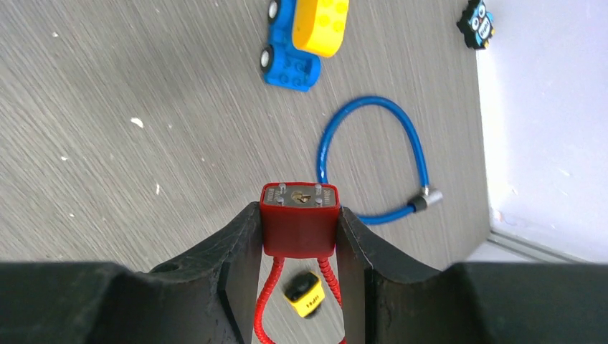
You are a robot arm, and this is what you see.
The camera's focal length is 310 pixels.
Prompt: So which is further, pixel (348, 89) or pixel (41, 168)?
Response: pixel (348, 89)

Prompt: Who is nearer to the camera, pixel (241, 84) or pixel (128, 29)?
Response: pixel (128, 29)

Prompt: Which lies at the greater depth: pixel (342, 76) or pixel (421, 133)?
Response: pixel (421, 133)

Prompt: Is the separation between pixel (387, 179) and the camera under 20 cm? Yes or no?
Response: No

